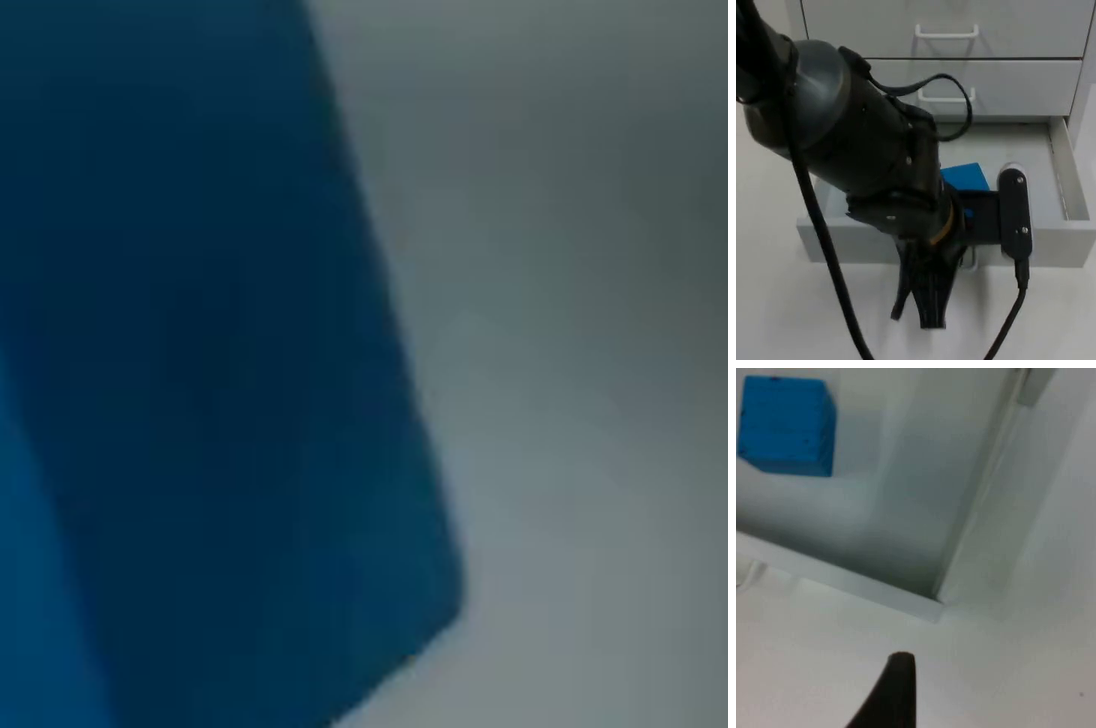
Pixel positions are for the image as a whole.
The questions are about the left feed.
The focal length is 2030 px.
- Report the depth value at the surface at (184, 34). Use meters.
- 0.134 m
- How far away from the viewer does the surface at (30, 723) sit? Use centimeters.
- 10.8 cm
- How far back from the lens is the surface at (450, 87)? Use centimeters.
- 15.5 cm
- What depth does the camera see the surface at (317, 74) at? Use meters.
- 0.154 m
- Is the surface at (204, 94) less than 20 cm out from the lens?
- yes
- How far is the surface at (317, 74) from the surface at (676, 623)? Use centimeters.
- 5.0 cm
